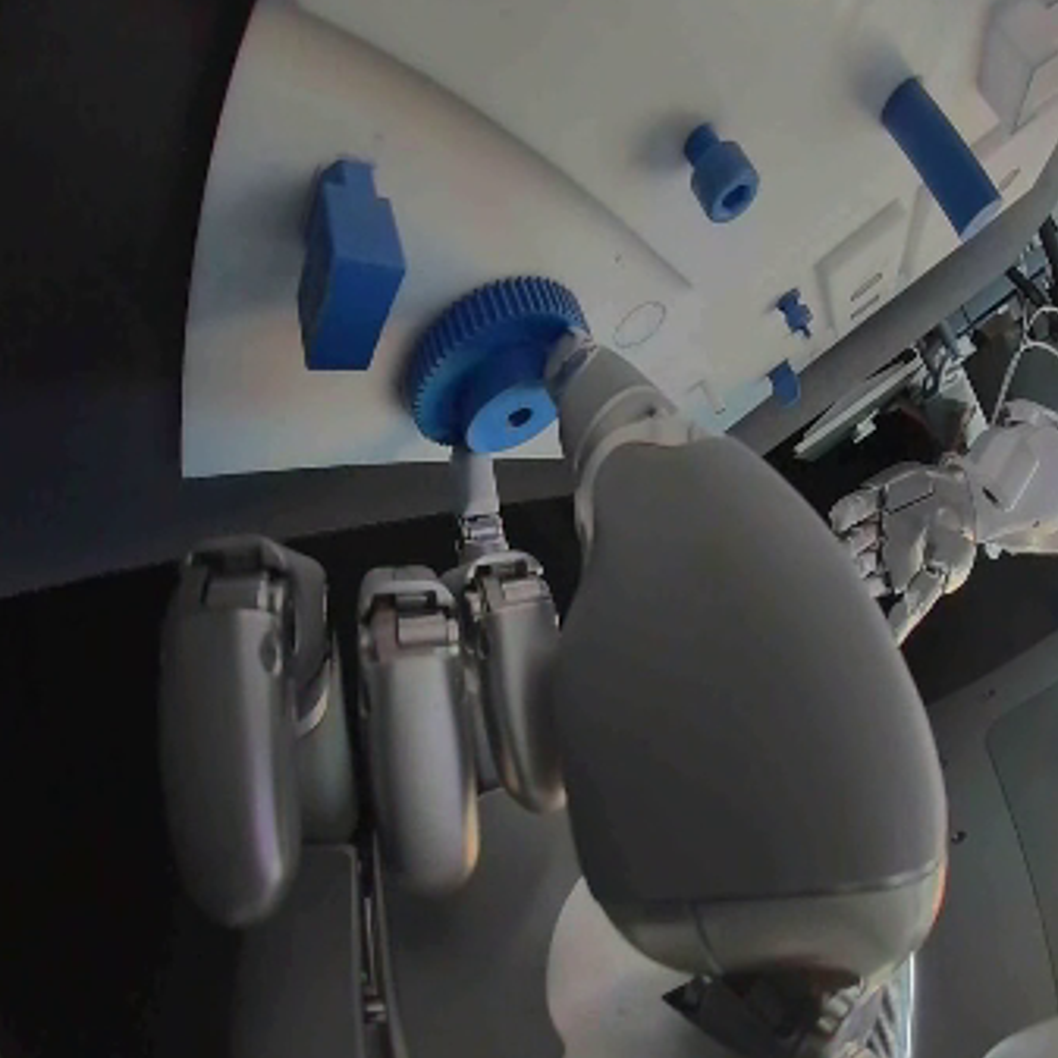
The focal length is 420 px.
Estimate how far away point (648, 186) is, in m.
0.087
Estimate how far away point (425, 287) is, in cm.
9.3
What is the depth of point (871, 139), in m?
0.095
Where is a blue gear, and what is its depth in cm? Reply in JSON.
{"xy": [475, 372], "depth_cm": 11.8}
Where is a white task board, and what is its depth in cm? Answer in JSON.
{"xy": [576, 64], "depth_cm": 5.5}
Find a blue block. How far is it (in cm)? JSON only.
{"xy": [356, 268], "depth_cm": 5.4}
